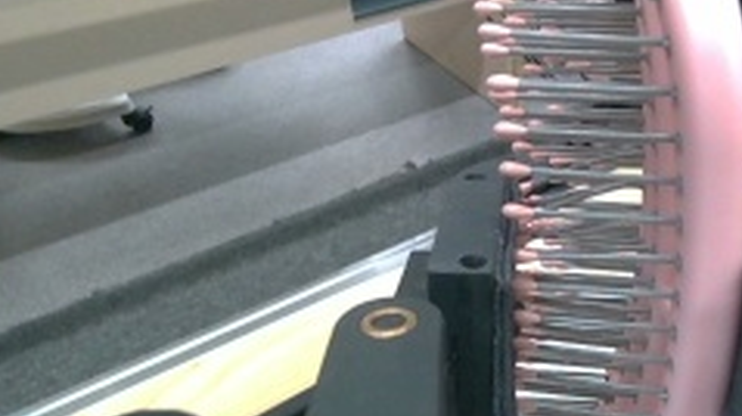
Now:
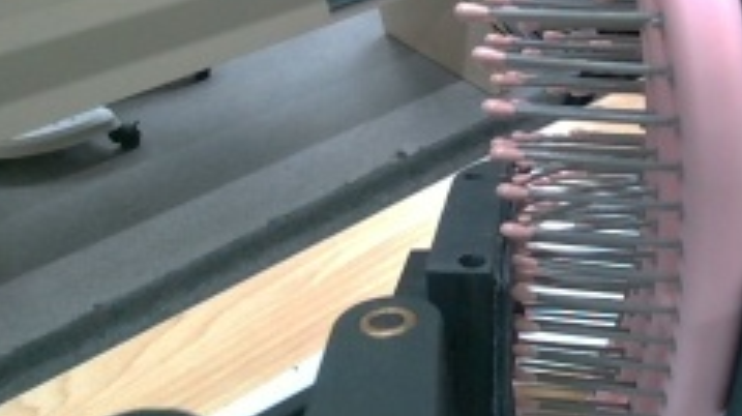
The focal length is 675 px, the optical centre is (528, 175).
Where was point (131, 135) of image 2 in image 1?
[144, 119]
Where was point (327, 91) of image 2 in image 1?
[342, 93]
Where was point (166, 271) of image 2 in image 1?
[167, 263]
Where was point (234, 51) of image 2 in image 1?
[253, 52]
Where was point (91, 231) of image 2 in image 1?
[96, 214]
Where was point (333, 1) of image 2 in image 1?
[357, 10]
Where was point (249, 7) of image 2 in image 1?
[275, 10]
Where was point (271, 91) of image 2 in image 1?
[286, 88]
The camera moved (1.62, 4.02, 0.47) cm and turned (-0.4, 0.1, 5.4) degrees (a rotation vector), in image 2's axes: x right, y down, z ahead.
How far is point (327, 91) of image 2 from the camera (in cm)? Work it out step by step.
In image 1: (342, 93)
Lens distortion: small
Corrected for the turn = (342, 93) rotated by (0.4, -0.1, -5.4) degrees = (333, 106)
Shift in y = 106 - 91 = 15 px
Pixels from centre = 106 - 175 = -69 px
Depth = (focal length * move down - pixels from centre * move ahead) / shift = (675 * 4.02 - (-69) * 0.47) / 15 = (2713.5 - (-32.43)) / 15 = 2745.93 / 15 = 183.1 cm
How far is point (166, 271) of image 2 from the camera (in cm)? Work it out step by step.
In image 1: (167, 263)
Lens distortion: small
Corrected for the turn = (167, 263) rotated by (0.4, -0.1, -5.4) degrees = (176, 292)
Shift in y = 292 - 271 = 21 px
Pixels from centre = 292 - 175 = 117 px
Depth = (focal length * move down - pixels from centre * move ahead) / shift = (675 * 4.02 - 117 * 0.47) / 21 = (2713.5 - 54.99) / 21 = 2658.51 / 21 = 126.6 cm
